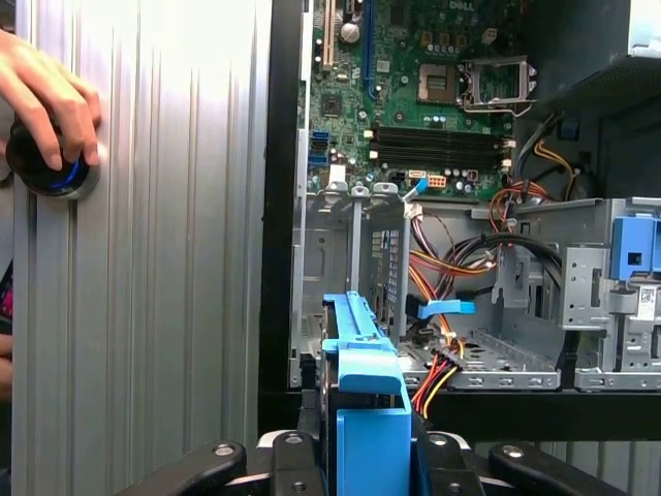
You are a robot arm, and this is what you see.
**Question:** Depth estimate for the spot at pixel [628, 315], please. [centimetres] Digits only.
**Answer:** 29.9

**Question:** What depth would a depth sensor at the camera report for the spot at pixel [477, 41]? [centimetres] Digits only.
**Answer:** 42.6

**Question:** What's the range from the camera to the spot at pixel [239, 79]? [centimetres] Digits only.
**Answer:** 42.8

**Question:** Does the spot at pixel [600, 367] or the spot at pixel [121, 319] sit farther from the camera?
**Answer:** spot at pixel [121, 319]

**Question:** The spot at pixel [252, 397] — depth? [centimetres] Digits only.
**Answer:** 44.0

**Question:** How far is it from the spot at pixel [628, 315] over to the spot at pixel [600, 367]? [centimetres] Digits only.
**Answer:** 4.3

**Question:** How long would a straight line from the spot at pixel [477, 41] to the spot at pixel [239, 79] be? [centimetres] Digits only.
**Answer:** 25.4

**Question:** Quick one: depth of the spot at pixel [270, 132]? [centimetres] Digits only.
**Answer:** 25.9

